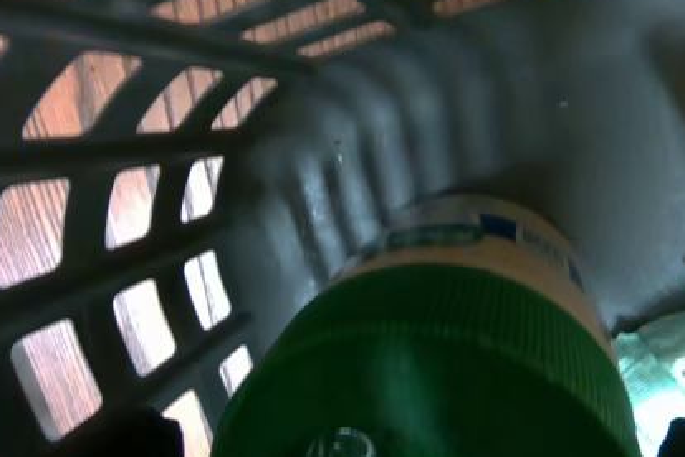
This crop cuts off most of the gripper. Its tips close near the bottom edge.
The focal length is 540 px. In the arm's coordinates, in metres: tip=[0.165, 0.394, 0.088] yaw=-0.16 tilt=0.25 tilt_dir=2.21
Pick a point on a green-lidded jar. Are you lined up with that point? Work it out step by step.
Green-lidded jar: pixel (427, 426)
Spot straight below the gripper: (407, 438)
Error right in the image ≈ 0.006 m
Error up in the image ≈ 0.016 m
Image right, in the arm's axes = (cos(yaw), sin(yaw)) = (cos(-0.16), sin(-0.16)) = (0.987, -0.159)
Image up, in the arm's axes = (-sin(yaw), cos(yaw)) = (0.159, 0.987)
Move = error right × image right + error up × image up = 0.006 × (0.987, -0.159) + 0.016 × (0.159, 0.987) = (0.008, 0.015) m
Target = tip + move = (0.165, 0.394) + (0.008, 0.015) = (0.173, 0.409) m
Distance to move = √(0.008² + 0.015²) = 0.017 m
Lined up (within 0.02 m)? 0.017 < 0.02, so yes
